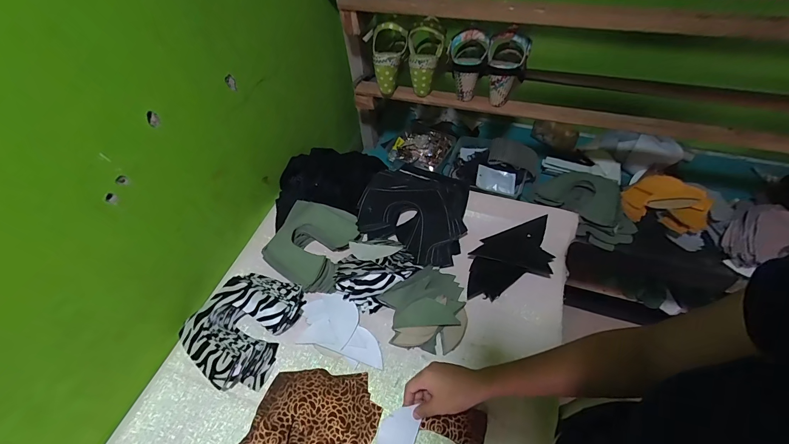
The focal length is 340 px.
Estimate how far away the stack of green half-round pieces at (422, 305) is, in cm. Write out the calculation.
Opposite edges: (380, 301), (464, 301)
Actual size across the view ≈ 14.4 cm
Size in pixels = 464 - 380 = 84 px
Distance = focal length · actual size / size in pixels = 340 · 14.4 / 84 = 58.3 cm
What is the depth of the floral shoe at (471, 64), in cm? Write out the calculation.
Opposite edges: (475, 28), (459, 100)
Actual size across the view ≈ 15.6 cm
Size in pixels = √((475 - 459)² + (100 - 28)²) = 74 px
Distance = focal length · actual size / size in pixels = 340 · 15.6 / 74 = 71.7 cm
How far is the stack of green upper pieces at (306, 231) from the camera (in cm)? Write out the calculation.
Opposite edges: (343, 210), (306, 292)
Actual size across the view ≈ 17.2 cm
Size in pixels = √((343 - 306)² + (292 - 210)²) = 90 px
Distance = focal length · actual size / size in pixels = 340 · 17.2 / 90 = 65.0 cm
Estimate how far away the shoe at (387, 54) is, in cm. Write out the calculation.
Opposite edges: (391, 21), (383, 96)
Actual size across the view ≈ 16.8 cm
Size in pixels = √((391 - 383)² + (96 - 21)²) = 75 px
Distance = focal length · actual size / size in pixels = 340 · 16.8 / 75 = 76.2 cm
